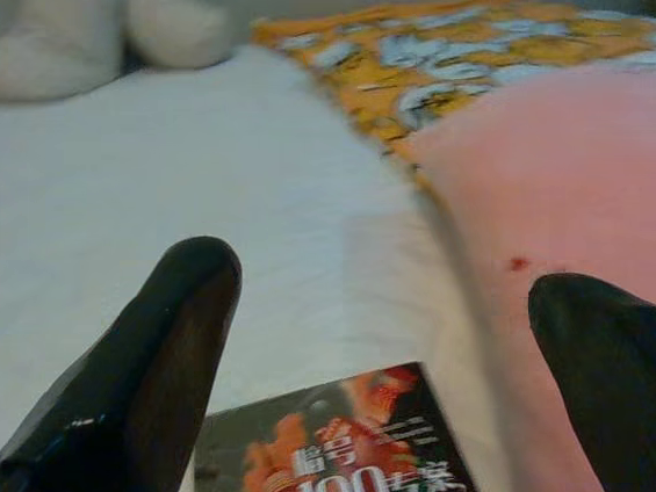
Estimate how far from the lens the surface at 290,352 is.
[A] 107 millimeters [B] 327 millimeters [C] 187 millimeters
B
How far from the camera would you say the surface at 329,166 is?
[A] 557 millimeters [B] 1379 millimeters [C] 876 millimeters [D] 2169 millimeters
A
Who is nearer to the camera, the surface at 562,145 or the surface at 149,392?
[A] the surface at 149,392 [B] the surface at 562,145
A
